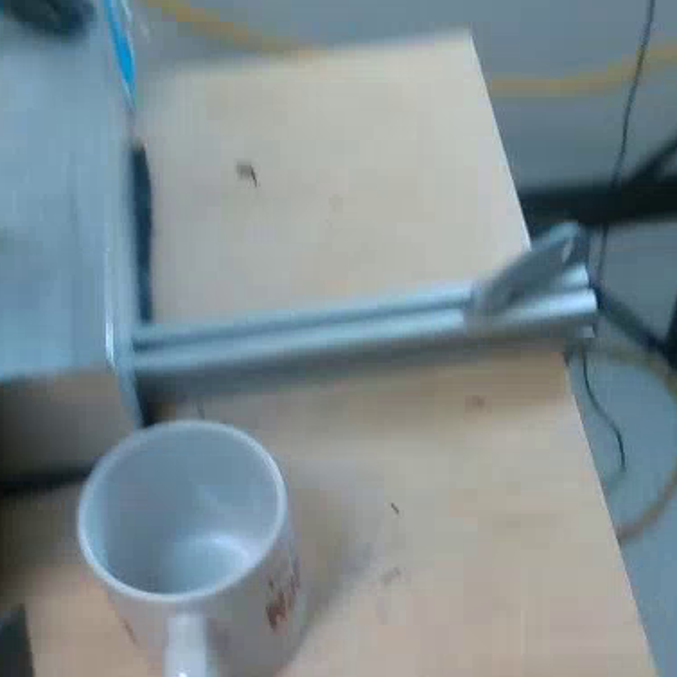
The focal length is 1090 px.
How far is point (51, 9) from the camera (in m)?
0.628
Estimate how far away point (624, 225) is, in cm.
161.8
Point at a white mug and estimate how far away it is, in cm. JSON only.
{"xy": [182, 512], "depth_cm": 48.3}
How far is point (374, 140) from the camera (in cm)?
67.8
